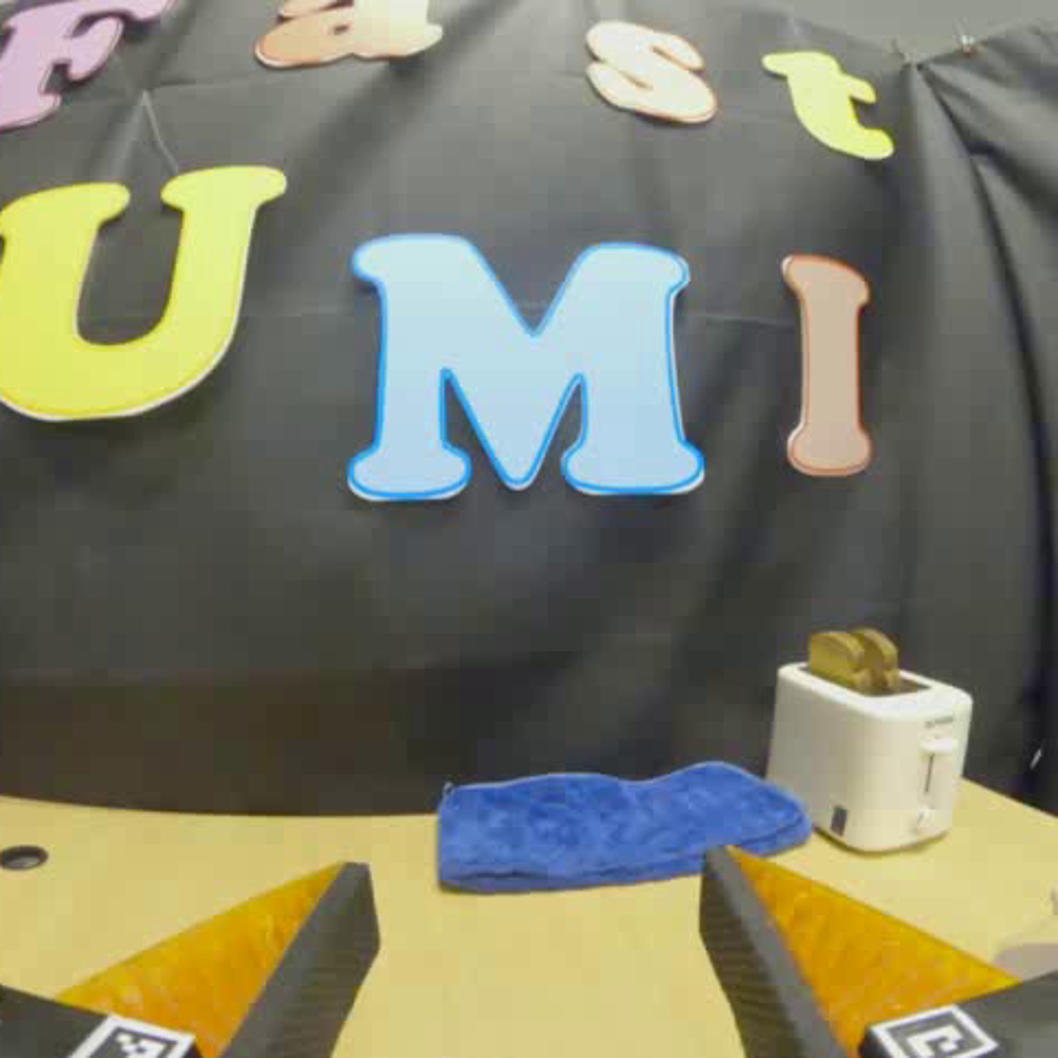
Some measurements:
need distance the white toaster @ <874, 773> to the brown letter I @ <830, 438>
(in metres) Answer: 0.480m
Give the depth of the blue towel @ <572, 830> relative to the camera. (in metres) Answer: 0.656m
